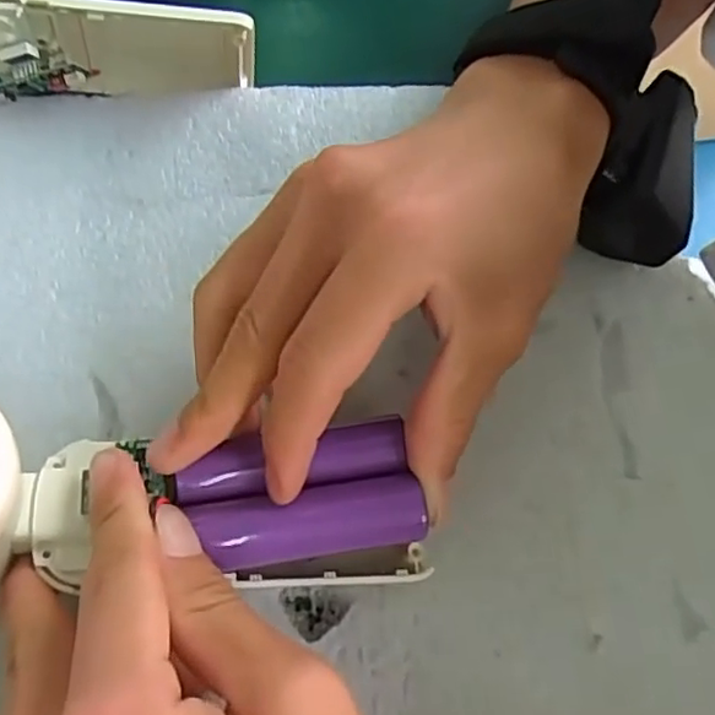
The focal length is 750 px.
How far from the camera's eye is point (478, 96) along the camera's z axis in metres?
0.225

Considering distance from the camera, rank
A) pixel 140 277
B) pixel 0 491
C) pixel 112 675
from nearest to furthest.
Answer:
pixel 112 675 < pixel 0 491 < pixel 140 277

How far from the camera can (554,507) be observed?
0.237 meters

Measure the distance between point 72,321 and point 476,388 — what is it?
13.7 cm

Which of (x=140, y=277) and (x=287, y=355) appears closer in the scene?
(x=287, y=355)

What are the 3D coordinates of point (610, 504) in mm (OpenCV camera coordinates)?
(76, 44, 238)

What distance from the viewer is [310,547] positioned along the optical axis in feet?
0.659

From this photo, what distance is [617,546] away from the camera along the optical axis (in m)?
0.233

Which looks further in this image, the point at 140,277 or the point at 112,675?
the point at 140,277

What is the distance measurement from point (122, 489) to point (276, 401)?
44 mm

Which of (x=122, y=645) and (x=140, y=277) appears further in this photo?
(x=140, y=277)

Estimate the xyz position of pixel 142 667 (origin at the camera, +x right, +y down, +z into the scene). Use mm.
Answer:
(-41, 59, 145)

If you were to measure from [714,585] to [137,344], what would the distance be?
0.190 metres

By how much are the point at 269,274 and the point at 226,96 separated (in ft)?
0.421

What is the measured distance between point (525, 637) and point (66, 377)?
16.0cm

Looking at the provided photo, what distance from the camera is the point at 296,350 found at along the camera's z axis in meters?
0.175

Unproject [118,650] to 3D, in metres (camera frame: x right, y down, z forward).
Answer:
(-0.047, 0.057, 0.146)

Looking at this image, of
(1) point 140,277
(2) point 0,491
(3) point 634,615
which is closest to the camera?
(2) point 0,491

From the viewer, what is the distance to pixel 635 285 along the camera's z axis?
269 mm

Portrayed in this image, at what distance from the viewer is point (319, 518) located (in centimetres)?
20.2

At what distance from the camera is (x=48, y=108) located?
0.281 metres

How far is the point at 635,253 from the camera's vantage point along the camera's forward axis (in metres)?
0.264

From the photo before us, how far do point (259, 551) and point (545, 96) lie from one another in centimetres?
15.2
